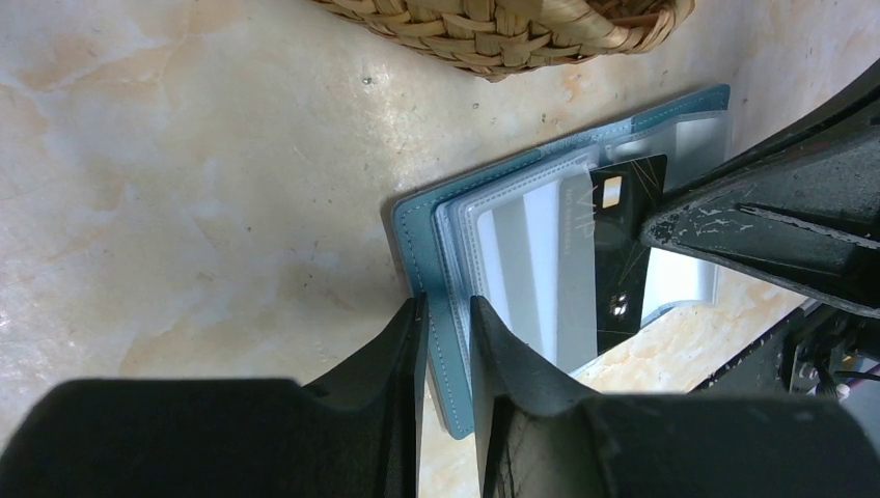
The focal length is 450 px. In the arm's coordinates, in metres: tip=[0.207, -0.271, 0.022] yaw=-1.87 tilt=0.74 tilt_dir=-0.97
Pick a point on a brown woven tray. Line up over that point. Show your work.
Brown woven tray: at (499, 38)
Where the gripper would land: (441, 302)
Offset right in the image ≈ -0.010 m (as if seen from straight overhead; perspective puts the point's pixel right of the landing spot)
Offset up in the image ≈ 0.076 m
Image right, in the arm's axes = (cos(yaw), sin(yaw)) = (cos(-1.87), sin(-1.87)) = (-0.295, -0.956)
Image up, in the arm's axes = (-sin(yaw), cos(yaw)) = (0.956, -0.295)
Move = offset right × image right + offset up × image up = -0.010 × (-0.295, -0.956) + 0.076 × (0.956, -0.295) = (0.076, -0.013) m
New position = tip + move = (0.207, -0.271) + (0.076, -0.013) = (0.283, -0.284) m
Length of the move = √(0.076² + (-0.013)²) = 0.077 m
Already lined up (within 0.02 m)? 0.077 ≥ 0.02, so no
